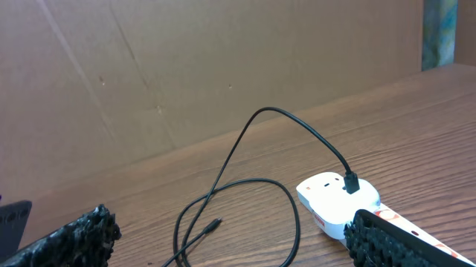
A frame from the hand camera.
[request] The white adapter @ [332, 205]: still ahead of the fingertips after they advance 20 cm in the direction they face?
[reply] no
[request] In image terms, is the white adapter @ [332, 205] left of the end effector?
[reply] no
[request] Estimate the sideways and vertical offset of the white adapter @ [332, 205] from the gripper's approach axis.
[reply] right: 10.5 cm / down: 10.9 cm
